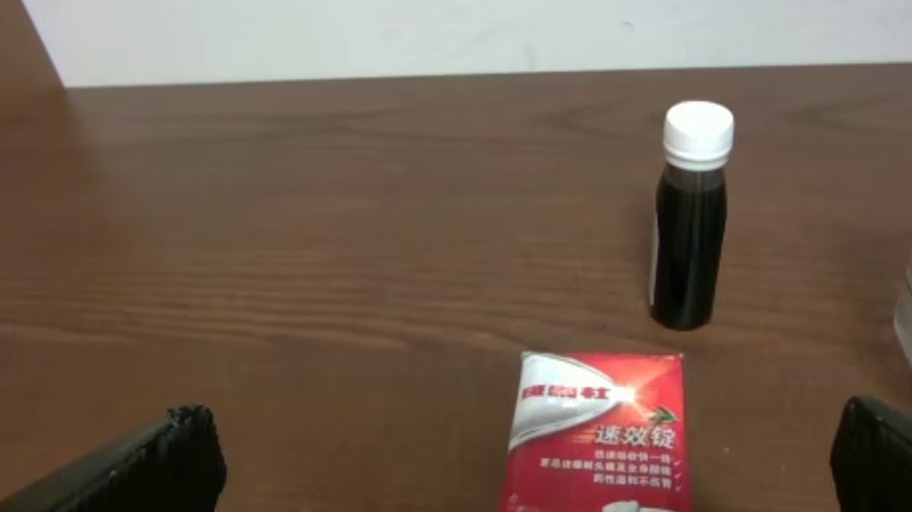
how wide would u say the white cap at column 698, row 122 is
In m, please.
0.029 m wide.
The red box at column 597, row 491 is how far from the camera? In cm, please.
It's 22.1 cm away.
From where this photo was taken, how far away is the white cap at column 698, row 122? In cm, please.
Its depth is about 28.1 cm.
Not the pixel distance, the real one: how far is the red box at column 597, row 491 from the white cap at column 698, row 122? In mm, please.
Roughly 156 mm in a straight line.
